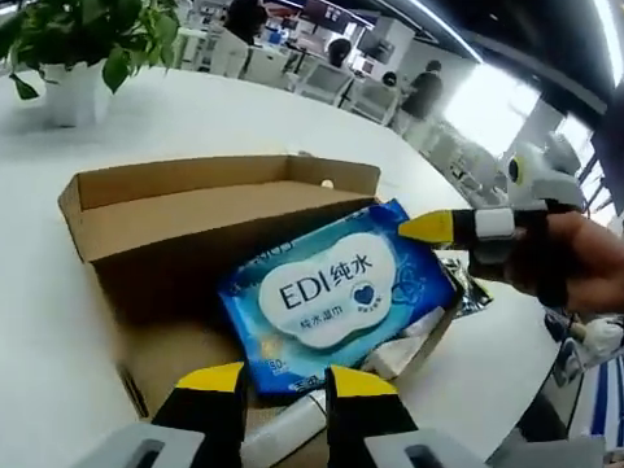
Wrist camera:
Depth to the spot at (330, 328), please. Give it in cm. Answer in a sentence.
The spot at (330, 328) sits about 18.9 cm away.
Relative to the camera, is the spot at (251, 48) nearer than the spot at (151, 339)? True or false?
false
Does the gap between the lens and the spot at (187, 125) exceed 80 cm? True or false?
false
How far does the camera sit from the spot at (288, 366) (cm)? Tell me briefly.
Around 17.7 cm.
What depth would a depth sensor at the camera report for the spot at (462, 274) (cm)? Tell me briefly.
Somewhere near 46.6 cm.
